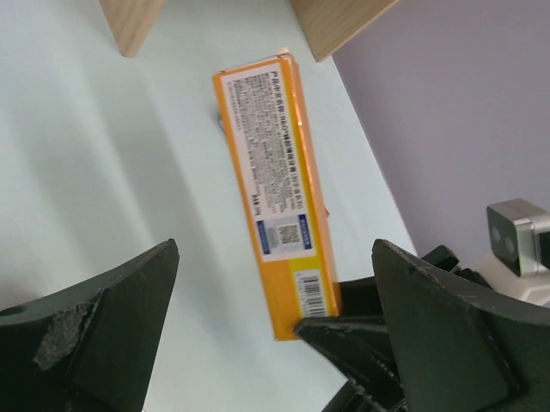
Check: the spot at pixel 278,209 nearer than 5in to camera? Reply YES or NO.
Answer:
NO
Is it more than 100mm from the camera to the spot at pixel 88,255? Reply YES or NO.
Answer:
YES
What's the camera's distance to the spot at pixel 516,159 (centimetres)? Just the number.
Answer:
60.4
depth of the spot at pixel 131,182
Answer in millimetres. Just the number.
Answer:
356
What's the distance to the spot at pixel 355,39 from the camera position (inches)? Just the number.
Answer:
28.7
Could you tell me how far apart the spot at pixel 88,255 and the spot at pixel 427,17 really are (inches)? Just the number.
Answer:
27.1
